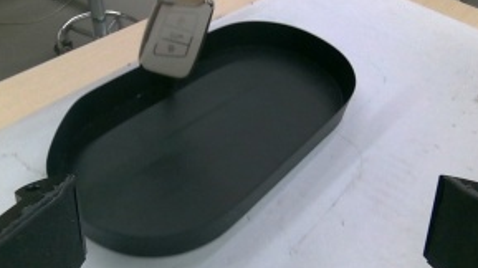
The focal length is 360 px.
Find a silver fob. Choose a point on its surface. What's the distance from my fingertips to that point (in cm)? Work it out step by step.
Where the fingertips would meet: at (251, 189), depth ~ 11.2 cm
Silver fob: at (176, 35), depth ~ 24.7 cm
Forward = object depth - fingertip depth = 24.7 - 11.2 = 13.5 cm
Right of the fingertips ~ -3.9 cm
Down from the fingertips ~ -9.8 cm
Distance = sqrt(forward**2 + right**2 + down**2) = sqrt(13.5**2 + (-3.9)**2 + (-9.8)**2) = 17.1 cm
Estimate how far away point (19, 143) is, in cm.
28.8
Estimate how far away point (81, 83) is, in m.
0.364
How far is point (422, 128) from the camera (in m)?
0.348
